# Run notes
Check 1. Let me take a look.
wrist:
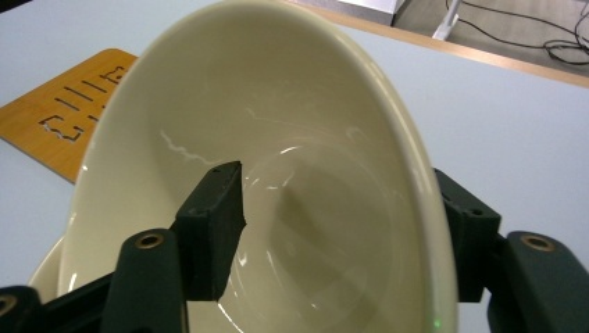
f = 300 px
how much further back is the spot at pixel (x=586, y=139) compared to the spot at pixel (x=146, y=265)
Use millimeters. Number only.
200
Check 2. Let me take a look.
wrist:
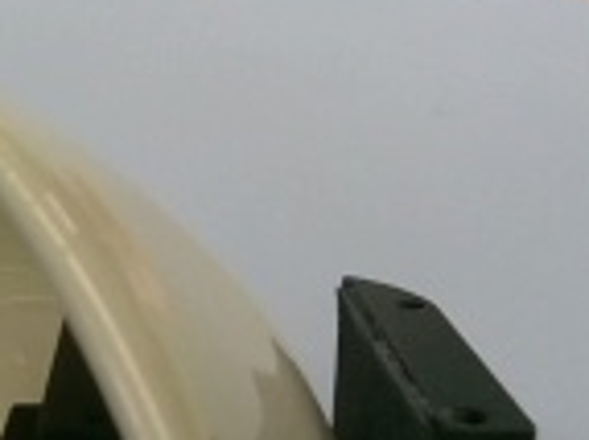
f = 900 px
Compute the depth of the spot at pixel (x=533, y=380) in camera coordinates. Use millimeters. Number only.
245
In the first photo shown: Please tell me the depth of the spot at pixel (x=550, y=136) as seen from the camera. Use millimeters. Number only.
263
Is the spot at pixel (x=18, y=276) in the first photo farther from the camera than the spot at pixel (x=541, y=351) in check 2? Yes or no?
No
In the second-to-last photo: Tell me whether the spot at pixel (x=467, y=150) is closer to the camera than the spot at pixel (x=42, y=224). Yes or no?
No
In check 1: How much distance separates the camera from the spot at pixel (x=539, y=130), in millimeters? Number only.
267
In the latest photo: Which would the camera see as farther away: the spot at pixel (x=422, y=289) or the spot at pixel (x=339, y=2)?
spot at pixel (x=339, y=2)
